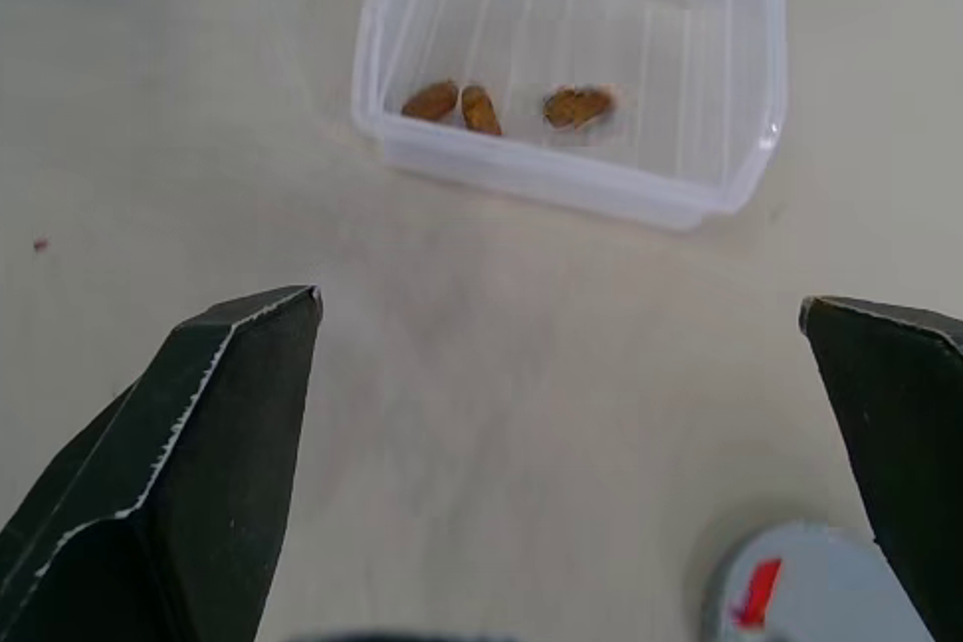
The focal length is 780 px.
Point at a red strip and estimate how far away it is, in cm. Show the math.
Location: (751, 617)
Opposite edges: (746, 626), (766, 561)
Apparent span = sqrt((766 - 746)**2 + (626 - 561)**2) = 68 px
Actual span ~ 1.5 cm
Distance = focal length * actual span / apparent span = 780 * 1.5 / 68 = 17.2 cm
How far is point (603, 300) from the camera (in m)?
0.214
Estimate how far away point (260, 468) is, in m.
0.079
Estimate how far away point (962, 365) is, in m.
0.071
